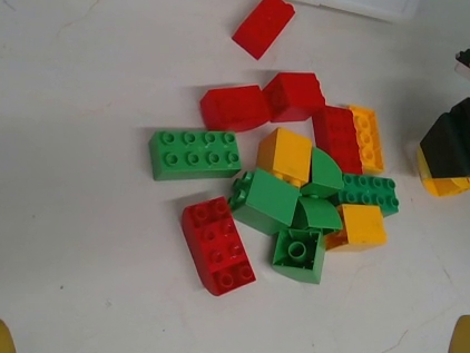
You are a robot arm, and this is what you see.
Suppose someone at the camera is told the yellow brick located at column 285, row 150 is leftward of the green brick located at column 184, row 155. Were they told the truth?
No.
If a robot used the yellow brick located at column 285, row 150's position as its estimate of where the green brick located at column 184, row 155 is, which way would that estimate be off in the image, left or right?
Right.
